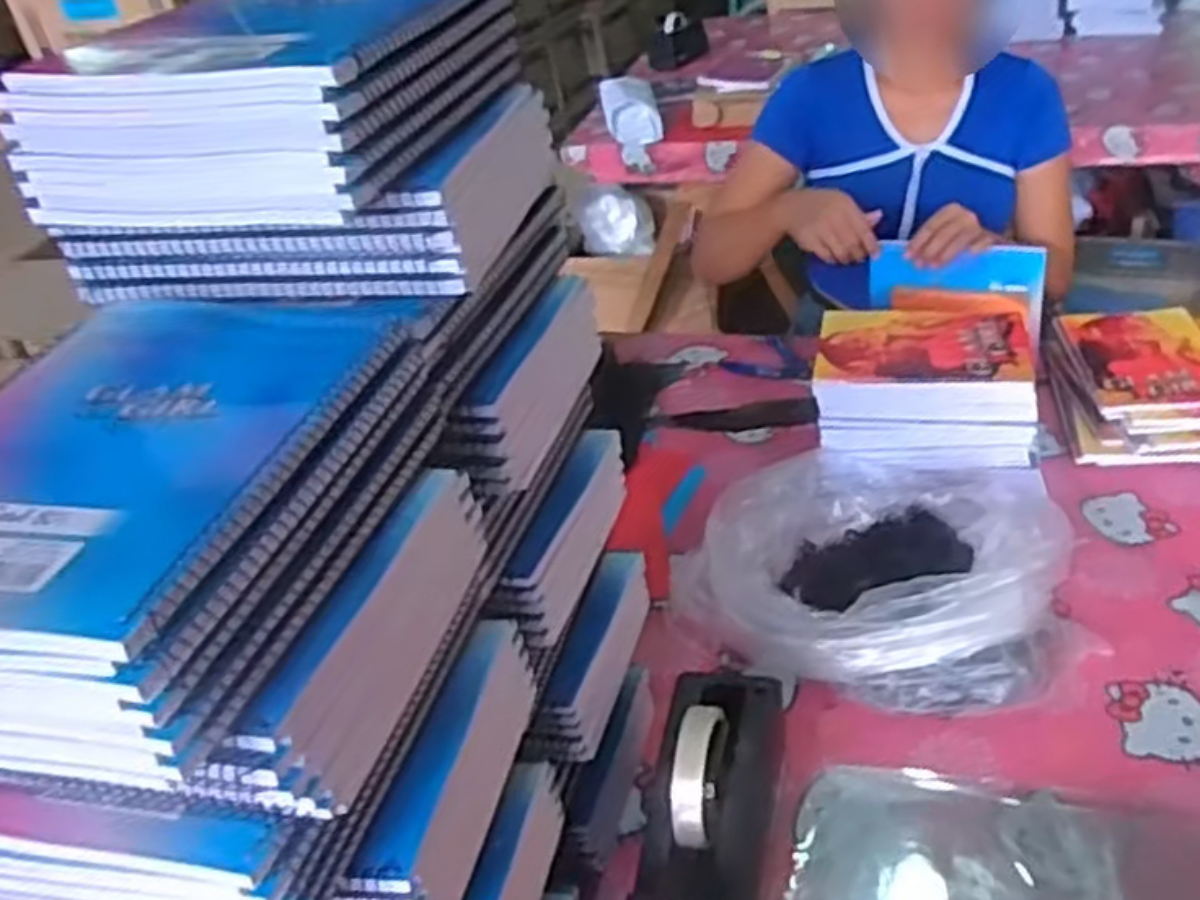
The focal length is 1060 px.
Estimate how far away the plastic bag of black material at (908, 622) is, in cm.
90.2
